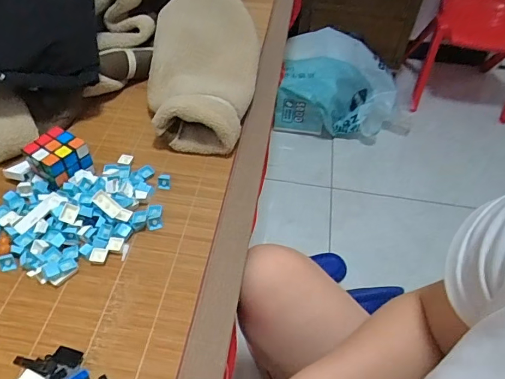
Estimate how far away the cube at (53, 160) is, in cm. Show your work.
Endpoints: (33, 171), (82, 140)
True span ≈ 8.1 cm
Span in pixels = √((82 - 33)² + (171 - 140)²) = 58 px
Focal length ≈ 410 px
Depth = focal length · true span / span in pixels = 410 · 8.1 / 58 = 57.3 cm
